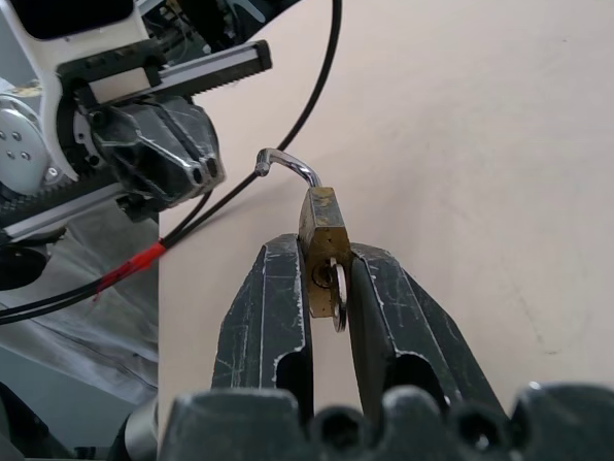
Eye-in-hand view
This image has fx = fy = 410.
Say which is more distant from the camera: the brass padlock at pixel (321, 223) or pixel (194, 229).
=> pixel (194, 229)
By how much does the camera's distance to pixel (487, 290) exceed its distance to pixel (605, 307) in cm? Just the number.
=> 2.6
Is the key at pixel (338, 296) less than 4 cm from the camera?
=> No
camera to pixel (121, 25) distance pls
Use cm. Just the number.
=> 14.9
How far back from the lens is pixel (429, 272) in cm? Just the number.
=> 21.6
